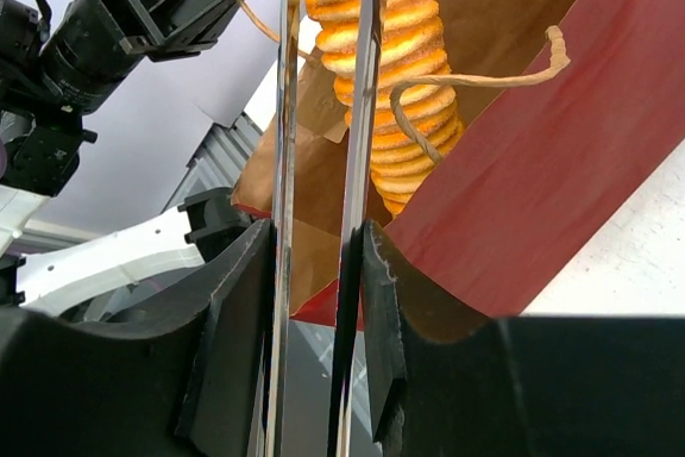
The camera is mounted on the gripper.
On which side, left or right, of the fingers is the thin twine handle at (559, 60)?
right

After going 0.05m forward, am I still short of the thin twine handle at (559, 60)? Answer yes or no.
Yes

